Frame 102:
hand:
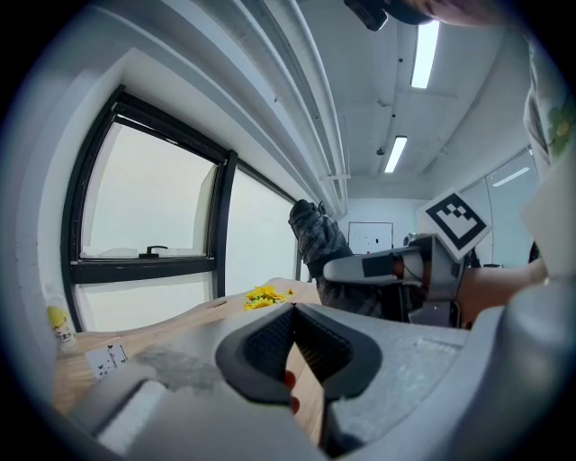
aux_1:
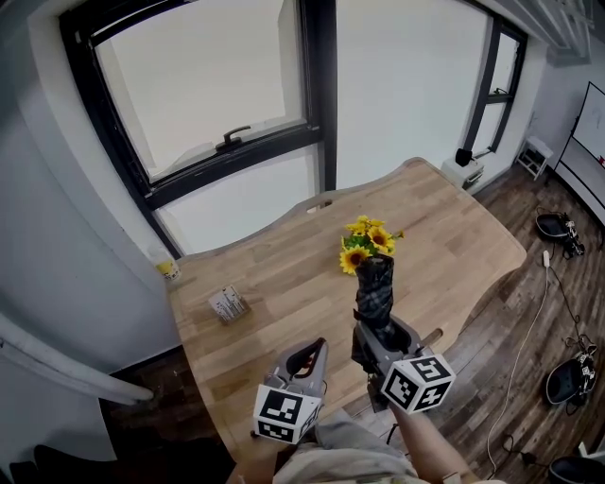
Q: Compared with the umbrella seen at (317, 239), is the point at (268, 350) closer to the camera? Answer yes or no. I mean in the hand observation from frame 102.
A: Yes
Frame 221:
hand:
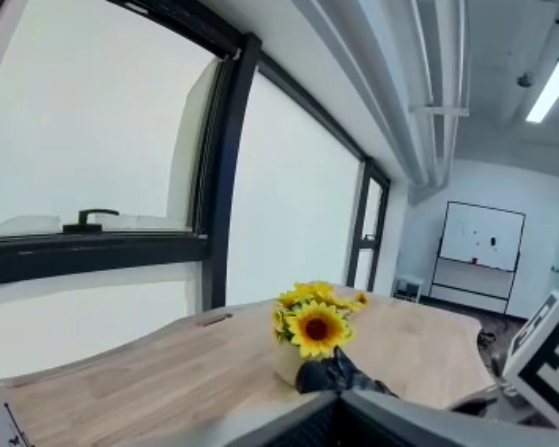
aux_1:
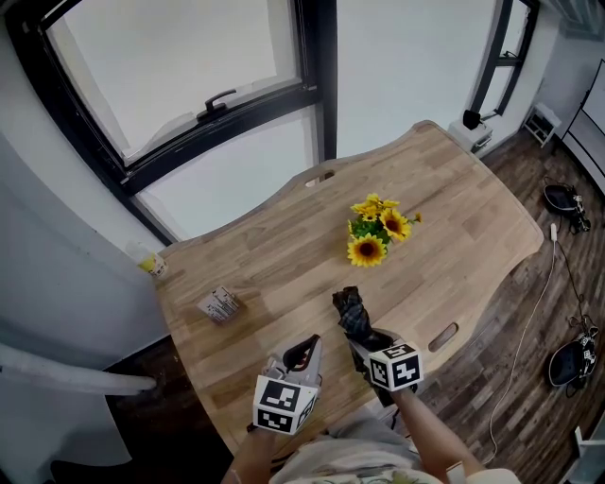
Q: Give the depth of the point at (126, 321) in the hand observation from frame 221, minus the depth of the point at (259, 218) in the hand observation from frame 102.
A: -72.0 cm
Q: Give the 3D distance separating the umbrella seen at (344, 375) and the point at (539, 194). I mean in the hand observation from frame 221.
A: About 395.0 cm
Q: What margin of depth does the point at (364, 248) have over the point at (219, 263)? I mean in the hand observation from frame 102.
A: About 221.0 cm
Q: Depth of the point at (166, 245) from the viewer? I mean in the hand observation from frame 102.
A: About 65.7 cm
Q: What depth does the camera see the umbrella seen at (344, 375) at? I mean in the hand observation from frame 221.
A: About 17.6 cm
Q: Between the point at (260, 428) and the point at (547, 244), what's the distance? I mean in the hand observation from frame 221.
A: About 398.6 cm
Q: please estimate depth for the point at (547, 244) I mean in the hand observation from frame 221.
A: About 194.7 cm
